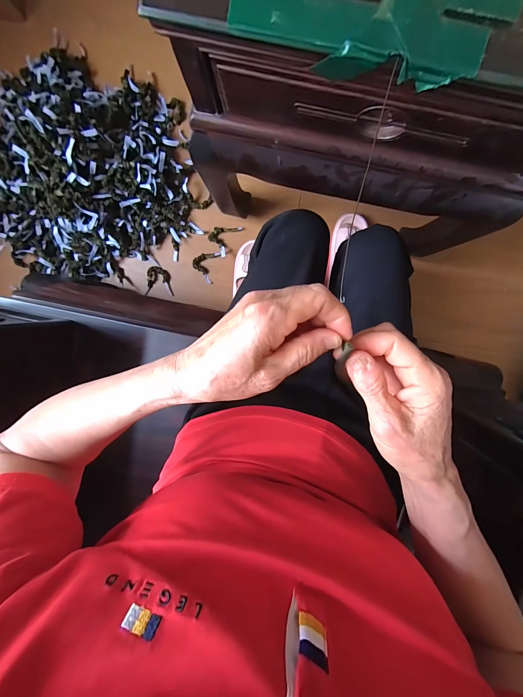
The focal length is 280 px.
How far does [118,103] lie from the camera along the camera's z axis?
77.6 centimetres

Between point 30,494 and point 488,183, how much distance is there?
2.199 feet

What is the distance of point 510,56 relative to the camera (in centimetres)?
26.0

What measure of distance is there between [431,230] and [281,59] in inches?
21.10

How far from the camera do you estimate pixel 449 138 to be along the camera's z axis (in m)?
0.37

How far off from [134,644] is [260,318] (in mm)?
174

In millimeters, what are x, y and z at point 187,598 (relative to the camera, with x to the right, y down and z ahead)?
(-40, 134, 148)

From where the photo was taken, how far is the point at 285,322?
17.1 centimetres

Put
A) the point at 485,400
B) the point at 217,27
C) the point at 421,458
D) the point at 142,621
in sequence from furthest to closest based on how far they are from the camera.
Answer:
the point at 485,400 > the point at 217,27 > the point at 421,458 > the point at 142,621

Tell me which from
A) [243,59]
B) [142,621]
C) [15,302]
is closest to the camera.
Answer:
[142,621]

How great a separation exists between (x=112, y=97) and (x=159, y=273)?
0.49 m

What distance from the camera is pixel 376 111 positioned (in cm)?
35.9

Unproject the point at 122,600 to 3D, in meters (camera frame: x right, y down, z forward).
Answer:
(-0.073, 0.133, 0.145)

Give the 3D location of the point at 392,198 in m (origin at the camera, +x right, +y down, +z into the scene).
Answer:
(0.235, -0.270, 0.499)

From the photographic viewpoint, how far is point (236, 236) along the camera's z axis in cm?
86.1

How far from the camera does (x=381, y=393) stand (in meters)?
0.20

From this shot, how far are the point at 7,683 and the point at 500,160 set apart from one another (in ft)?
2.14

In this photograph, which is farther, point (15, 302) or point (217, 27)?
point (15, 302)

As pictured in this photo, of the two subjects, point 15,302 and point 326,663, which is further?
point 15,302

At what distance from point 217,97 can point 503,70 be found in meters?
0.33

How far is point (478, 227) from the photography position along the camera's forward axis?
0.52 meters

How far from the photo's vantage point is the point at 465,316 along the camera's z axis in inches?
34.05

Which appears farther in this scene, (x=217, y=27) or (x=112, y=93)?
(x=112, y=93)
